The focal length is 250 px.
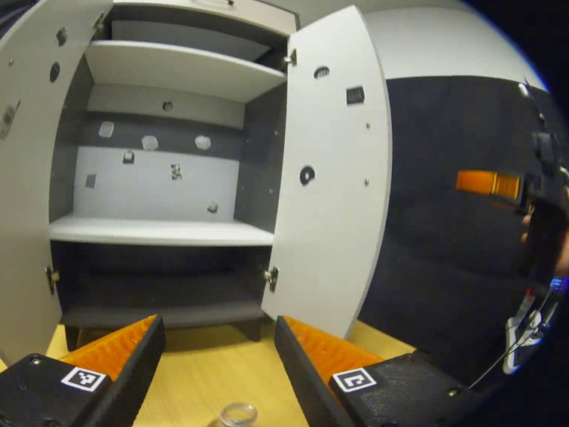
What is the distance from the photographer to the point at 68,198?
16.08 inches

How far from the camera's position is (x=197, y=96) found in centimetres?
61.2

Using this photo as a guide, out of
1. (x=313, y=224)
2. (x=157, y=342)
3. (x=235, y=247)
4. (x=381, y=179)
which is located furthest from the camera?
(x=235, y=247)

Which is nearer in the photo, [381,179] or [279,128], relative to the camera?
[381,179]

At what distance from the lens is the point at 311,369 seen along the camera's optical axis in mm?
87

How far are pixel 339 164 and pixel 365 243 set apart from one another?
0.476 ft

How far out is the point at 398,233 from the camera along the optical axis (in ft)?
3.33

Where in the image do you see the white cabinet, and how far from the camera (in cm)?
(162, 167), 58.7 cm

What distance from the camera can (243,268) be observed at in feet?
2.04

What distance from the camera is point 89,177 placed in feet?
1.54

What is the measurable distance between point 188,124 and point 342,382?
28.21 inches

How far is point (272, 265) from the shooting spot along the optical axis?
501mm

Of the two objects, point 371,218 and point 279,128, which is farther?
point 279,128

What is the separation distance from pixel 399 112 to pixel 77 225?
1.42 metres

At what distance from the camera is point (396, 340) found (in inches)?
23.38

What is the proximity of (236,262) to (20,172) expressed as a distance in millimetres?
582

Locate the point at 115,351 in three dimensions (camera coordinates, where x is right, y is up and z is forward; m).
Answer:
(-0.075, -0.077, 0.076)

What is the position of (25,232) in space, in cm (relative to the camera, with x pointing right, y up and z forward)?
(-32.1, -2.8, 16.9)
